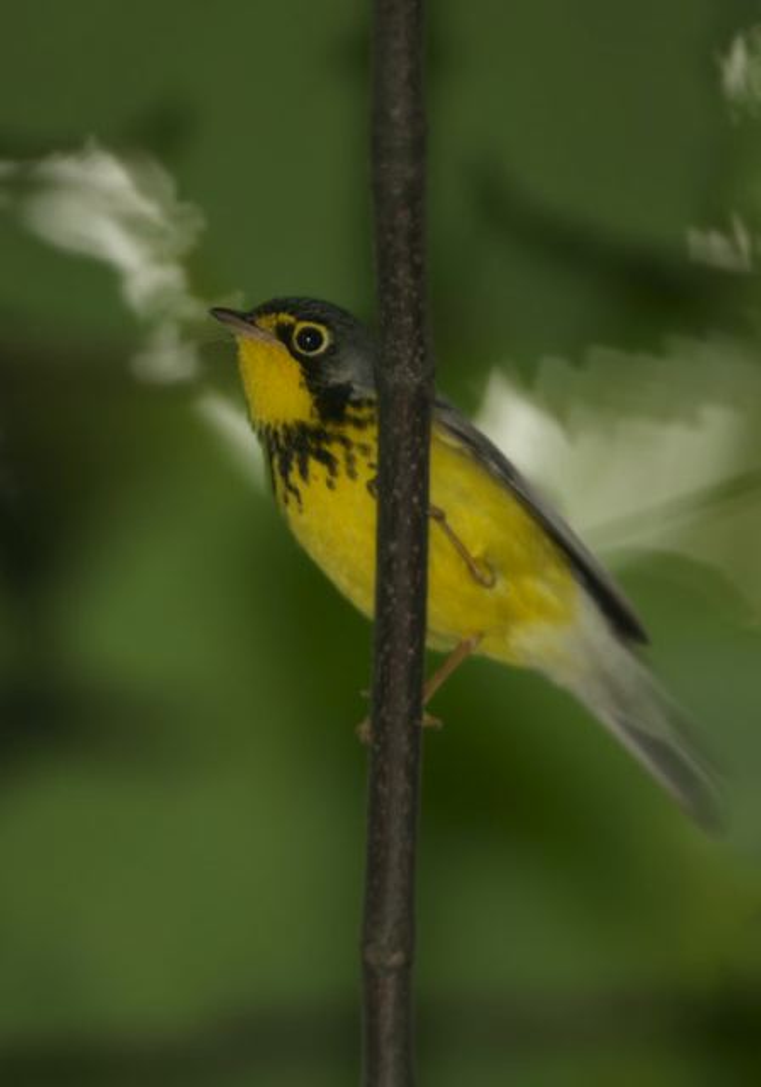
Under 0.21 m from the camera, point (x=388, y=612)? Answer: nope
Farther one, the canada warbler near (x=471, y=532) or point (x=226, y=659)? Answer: Point (x=226, y=659) lies farther out.
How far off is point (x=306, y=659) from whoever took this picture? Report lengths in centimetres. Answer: About 61.4 cm from the camera.
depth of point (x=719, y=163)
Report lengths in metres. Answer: Its depth is about 0.628 m.
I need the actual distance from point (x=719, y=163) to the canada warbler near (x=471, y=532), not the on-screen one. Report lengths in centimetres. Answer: I get 16.4 cm.
